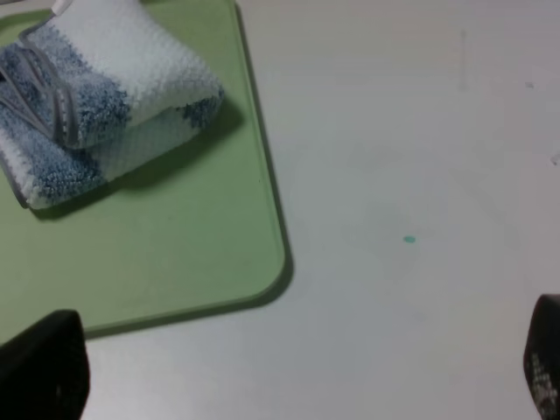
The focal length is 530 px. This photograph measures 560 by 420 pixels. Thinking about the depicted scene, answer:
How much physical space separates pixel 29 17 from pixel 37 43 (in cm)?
12.6

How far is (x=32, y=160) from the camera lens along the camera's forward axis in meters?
0.412

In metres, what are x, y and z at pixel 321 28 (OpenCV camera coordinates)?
(0.037, -0.185, 0.534)

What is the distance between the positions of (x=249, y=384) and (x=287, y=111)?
24.2 cm

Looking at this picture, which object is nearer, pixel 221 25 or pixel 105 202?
pixel 105 202

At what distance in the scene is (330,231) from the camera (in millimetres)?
406

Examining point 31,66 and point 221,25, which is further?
point 221,25

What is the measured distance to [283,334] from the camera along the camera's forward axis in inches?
14.30

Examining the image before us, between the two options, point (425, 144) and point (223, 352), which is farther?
point (425, 144)

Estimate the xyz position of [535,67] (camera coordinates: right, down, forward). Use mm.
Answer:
(230, -134, 492)

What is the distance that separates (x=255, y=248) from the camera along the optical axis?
0.397 m

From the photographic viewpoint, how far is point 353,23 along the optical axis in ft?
1.762

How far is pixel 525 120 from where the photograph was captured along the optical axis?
0.457m

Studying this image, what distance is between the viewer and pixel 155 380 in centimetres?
35.1

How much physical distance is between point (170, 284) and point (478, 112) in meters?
0.299

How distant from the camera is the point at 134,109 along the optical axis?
398 millimetres

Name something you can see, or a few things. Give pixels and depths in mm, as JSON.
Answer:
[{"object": "tray", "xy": [176, 253], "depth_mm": 399}]

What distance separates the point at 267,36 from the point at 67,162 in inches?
9.26
